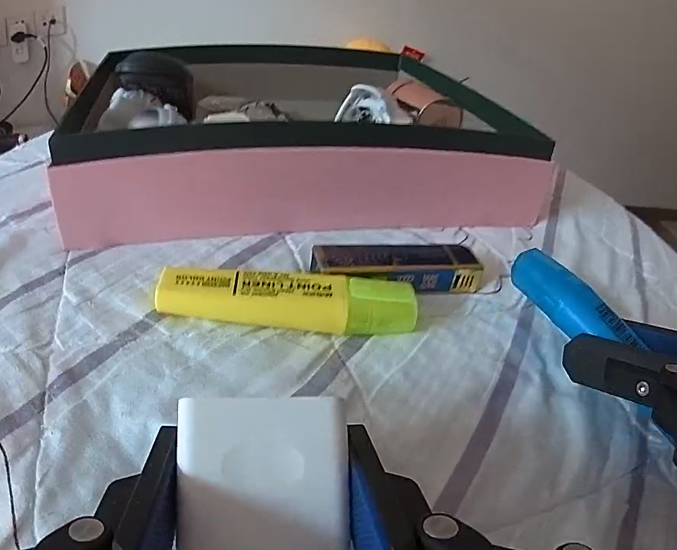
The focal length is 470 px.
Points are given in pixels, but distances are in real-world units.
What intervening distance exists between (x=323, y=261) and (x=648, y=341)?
0.474 feet

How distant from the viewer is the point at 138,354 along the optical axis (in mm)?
158

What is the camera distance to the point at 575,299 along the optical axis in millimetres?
171

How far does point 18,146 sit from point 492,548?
1.300ft

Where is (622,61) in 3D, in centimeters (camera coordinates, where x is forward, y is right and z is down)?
(168.7, 130.7, -96.4)

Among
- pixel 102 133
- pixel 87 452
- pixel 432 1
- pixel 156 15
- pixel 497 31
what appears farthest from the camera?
pixel 497 31

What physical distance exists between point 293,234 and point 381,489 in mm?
170

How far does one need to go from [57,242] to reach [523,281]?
0.730ft

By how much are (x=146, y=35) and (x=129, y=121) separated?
1.116m

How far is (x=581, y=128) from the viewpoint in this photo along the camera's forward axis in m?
1.825

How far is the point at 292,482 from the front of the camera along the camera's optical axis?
3.67 inches

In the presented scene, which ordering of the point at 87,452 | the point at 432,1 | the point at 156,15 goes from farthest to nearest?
1. the point at 432,1
2. the point at 156,15
3. the point at 87,452

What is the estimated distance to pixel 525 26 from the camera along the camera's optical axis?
1.468 metres

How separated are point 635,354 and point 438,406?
0.075 meters

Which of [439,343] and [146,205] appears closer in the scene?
[439,343]

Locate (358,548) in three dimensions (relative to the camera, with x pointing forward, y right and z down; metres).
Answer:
(0.087, 0.006, 0.056)

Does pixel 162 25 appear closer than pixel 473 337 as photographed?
No

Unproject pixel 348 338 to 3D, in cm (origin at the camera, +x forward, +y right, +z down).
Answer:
(18.3, 0.4, 2.5)

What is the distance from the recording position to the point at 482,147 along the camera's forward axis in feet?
0.815

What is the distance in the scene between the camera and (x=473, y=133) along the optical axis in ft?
0.797

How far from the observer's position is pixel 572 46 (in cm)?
157.2

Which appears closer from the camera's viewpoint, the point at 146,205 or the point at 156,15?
the point at 146,205

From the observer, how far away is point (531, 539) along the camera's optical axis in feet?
0.390
